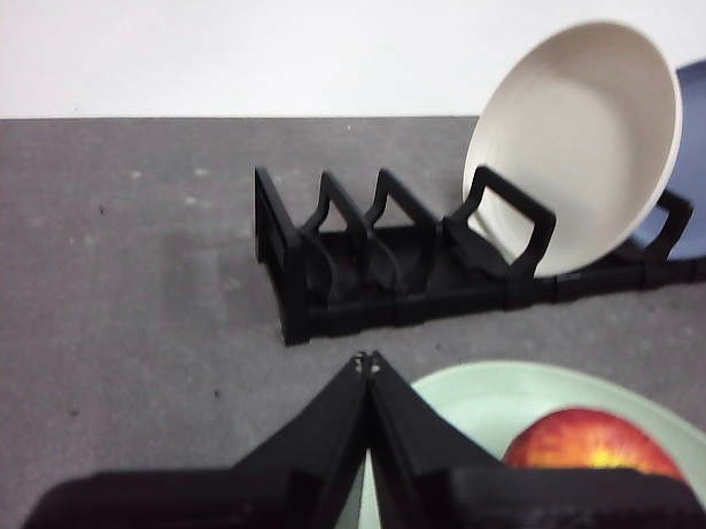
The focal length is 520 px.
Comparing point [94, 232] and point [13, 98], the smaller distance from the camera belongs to point [94, 232].
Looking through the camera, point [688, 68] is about 48 cm away.
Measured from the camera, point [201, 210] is 49 cm away.
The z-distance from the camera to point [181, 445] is 27 cm.
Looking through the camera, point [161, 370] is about 32 cm away.
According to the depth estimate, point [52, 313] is 35 cm from the camera.
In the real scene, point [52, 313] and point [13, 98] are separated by 45 cm, point to point.
